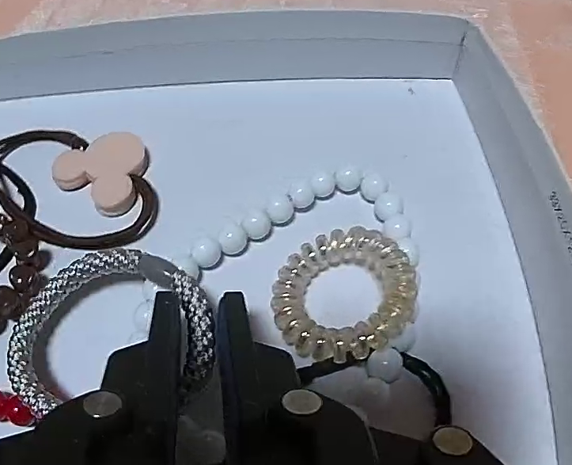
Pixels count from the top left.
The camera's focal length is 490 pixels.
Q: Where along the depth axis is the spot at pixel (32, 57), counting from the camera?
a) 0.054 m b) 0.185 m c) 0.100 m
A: b)
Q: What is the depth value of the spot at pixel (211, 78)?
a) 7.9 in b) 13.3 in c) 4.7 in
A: a)
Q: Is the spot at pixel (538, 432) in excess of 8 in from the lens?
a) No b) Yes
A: a)
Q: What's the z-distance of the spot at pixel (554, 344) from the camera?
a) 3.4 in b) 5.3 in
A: b)
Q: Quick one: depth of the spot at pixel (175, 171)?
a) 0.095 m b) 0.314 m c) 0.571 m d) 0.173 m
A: d)
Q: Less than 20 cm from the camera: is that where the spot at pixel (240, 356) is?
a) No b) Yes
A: b)
